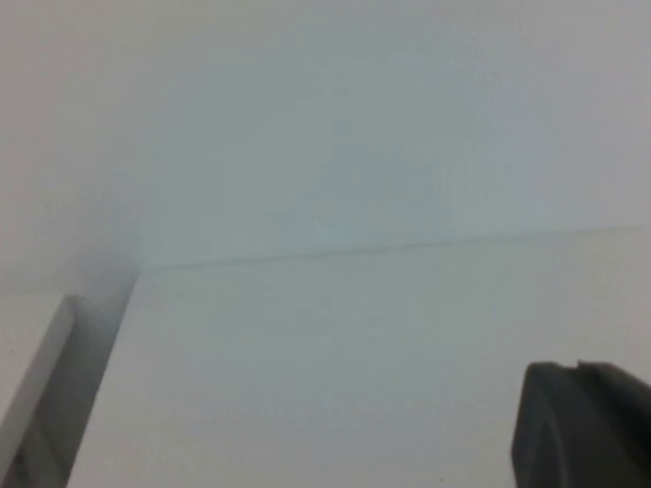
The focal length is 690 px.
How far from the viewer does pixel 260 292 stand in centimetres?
60.9

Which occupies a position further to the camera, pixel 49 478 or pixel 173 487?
pixel 49 478

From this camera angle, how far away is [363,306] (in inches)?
22.79

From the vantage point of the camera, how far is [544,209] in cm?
62.3

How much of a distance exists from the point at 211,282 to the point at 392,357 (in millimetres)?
194

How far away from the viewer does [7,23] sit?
528mm

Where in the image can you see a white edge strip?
(29,408)

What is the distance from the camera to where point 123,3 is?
0.522 metres

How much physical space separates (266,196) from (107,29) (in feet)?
0.608

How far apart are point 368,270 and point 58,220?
0.281 m

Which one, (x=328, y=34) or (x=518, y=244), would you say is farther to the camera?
(x=518, y=244)

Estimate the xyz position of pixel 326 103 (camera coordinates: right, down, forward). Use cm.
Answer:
(0.1, -11.5, 56.5)

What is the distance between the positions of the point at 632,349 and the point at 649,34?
0.241 m

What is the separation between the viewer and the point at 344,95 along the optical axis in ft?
1.845

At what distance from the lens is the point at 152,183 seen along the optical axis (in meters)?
0.601

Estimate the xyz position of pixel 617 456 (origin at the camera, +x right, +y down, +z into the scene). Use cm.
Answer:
(3.5, 2.6, 8.5)

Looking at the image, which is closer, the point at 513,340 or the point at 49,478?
the point at 513,340

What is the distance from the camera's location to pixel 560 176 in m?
0.605
